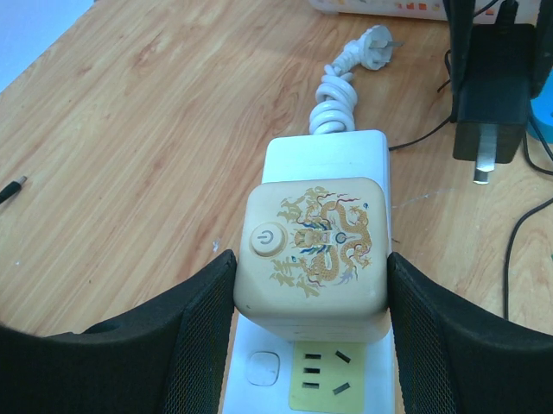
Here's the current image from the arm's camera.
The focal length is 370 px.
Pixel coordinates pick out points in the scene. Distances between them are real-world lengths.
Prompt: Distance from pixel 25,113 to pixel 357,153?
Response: It's about 36.6 cm.

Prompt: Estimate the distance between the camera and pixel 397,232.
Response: Close to 22.4 cm.

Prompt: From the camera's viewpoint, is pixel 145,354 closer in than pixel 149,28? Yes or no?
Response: Yes

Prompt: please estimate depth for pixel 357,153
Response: The depth is 22.2 cm.

